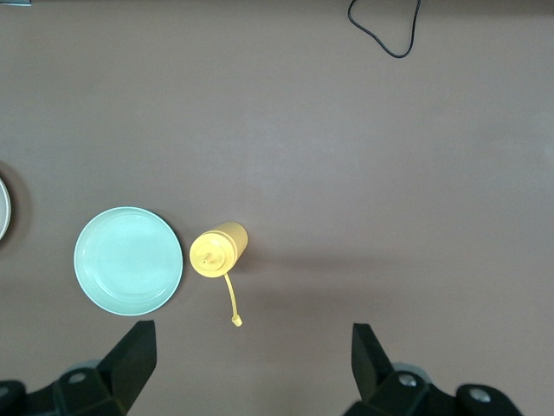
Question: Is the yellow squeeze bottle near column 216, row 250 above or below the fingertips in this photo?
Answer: Above.

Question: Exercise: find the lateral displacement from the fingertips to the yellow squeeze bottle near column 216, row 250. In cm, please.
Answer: Left: 7.0 cm.

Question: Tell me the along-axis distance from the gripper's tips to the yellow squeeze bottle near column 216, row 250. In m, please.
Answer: 0.283 m.

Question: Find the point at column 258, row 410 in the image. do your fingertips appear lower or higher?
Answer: Higher.

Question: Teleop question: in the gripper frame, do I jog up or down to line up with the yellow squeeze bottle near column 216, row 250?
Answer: Down.

